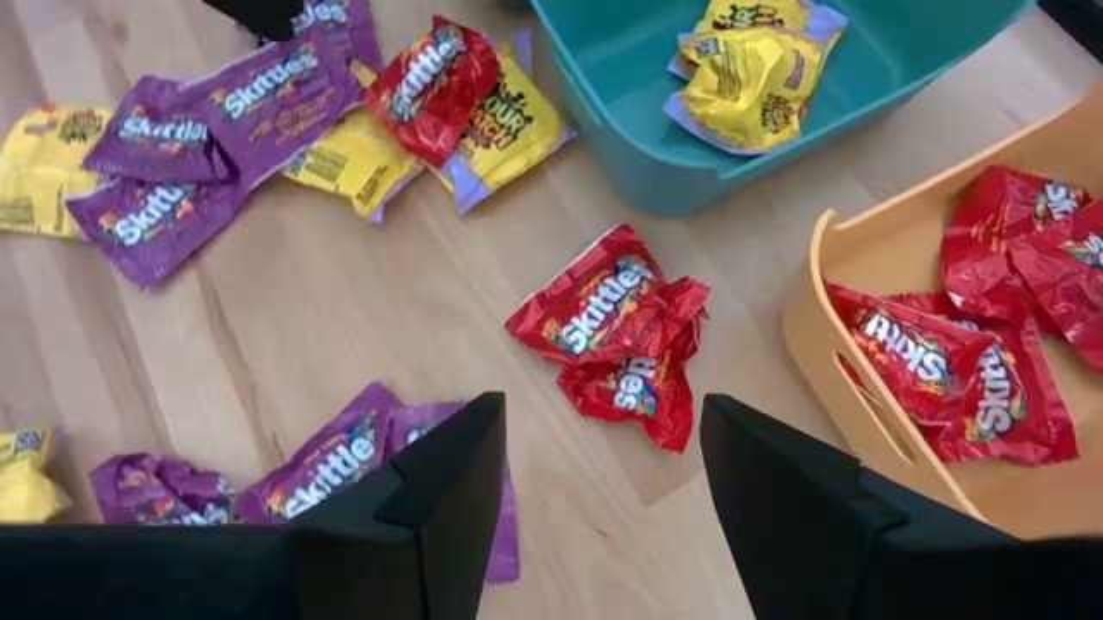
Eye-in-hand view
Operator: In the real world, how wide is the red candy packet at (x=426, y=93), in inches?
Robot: 1.8 inches
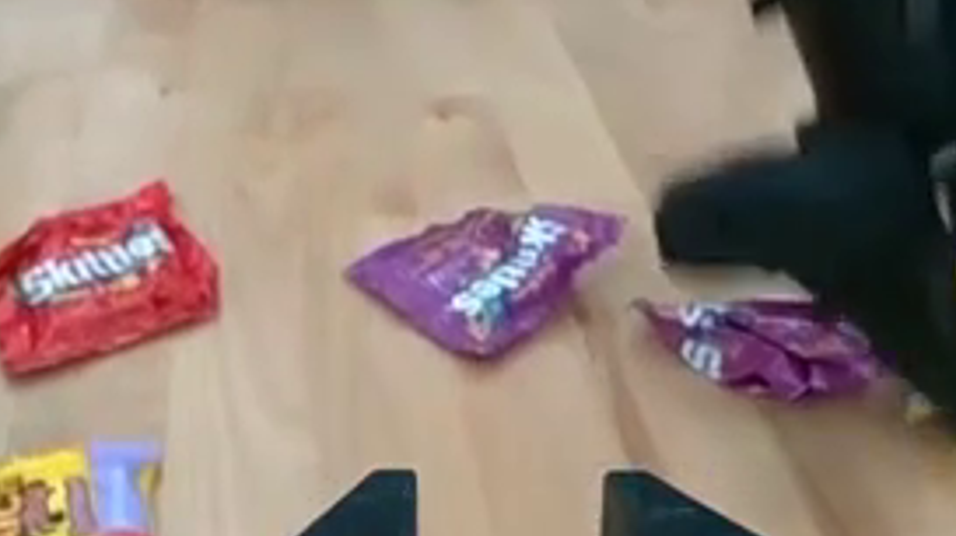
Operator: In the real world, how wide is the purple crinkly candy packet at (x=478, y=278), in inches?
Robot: 3.4 inches
